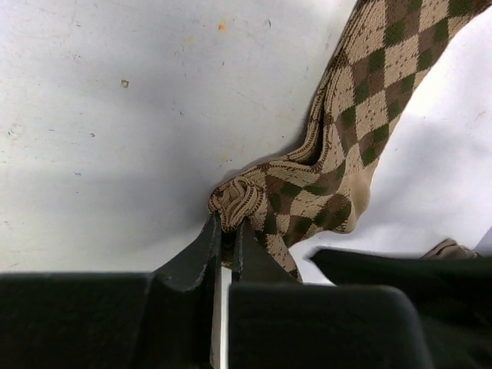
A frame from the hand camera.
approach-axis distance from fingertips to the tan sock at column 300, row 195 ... 26 millimetres.
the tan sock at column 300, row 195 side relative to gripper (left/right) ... Right.
